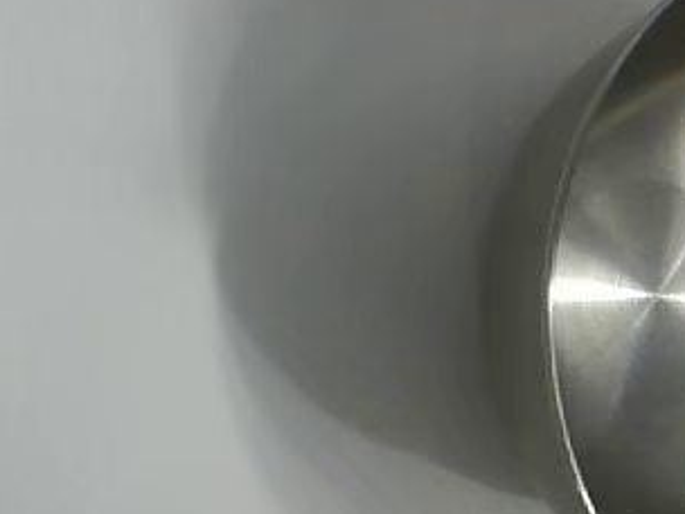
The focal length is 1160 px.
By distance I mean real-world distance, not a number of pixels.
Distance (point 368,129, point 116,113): 8.3cm
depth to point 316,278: 37.1cm
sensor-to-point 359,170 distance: 37.7cm
